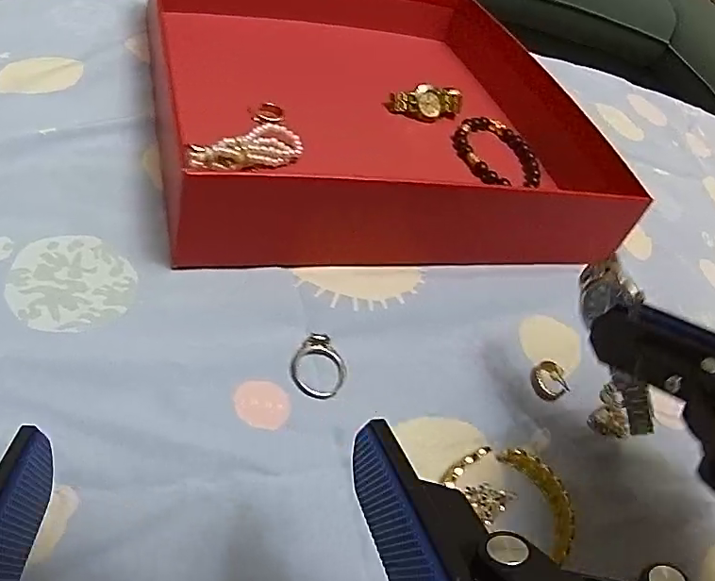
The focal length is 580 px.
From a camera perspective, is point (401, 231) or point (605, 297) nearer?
point (605, 297)

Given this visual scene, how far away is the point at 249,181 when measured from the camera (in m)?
0.19

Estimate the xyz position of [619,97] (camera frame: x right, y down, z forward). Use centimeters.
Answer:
(26.2, -17.8, 50.4)

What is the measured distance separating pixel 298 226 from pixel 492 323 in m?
0.10

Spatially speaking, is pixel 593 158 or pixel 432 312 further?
pixel 593 158

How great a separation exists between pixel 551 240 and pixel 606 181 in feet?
0.23

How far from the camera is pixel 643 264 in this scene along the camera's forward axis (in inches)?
12.95

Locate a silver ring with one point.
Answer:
(316, 365)

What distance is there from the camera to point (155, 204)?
241 mm

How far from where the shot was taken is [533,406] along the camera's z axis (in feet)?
0.77

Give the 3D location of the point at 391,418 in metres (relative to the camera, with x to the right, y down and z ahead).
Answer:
(0.014, 0.046, 0.209)

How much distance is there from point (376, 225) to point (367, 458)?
0.13m

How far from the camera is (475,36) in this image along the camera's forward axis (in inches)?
15.93

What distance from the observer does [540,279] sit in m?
0.29

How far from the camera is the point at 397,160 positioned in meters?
0.31

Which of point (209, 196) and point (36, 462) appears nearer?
point (36, 462)

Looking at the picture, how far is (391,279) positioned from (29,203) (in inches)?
6.29

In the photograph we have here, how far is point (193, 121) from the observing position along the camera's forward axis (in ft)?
0.93
